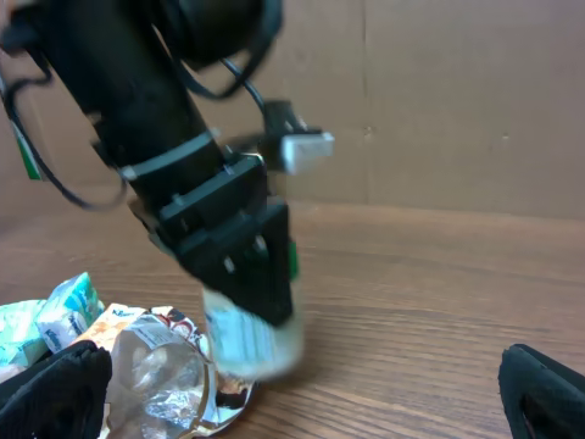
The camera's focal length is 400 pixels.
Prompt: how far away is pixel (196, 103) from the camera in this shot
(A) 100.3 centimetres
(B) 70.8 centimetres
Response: B

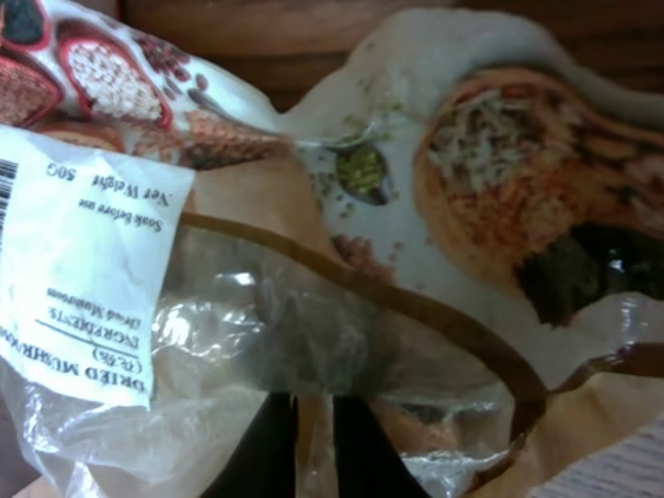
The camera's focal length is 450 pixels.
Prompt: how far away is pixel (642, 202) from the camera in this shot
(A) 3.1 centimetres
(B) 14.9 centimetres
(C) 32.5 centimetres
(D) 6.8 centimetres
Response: D

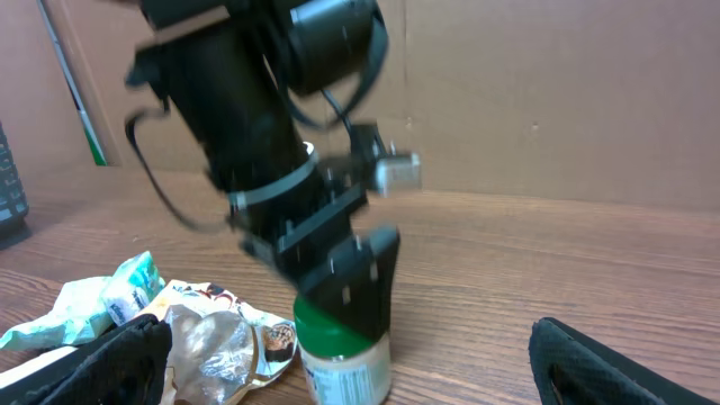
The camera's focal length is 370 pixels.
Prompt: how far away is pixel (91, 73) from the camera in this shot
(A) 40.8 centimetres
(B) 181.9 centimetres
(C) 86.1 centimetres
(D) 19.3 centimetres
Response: C

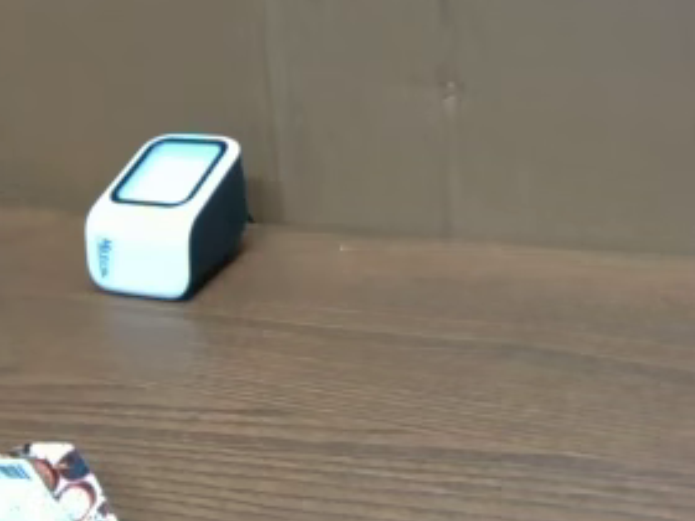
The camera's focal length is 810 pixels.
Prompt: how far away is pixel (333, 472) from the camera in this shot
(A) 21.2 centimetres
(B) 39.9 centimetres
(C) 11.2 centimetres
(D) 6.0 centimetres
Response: B

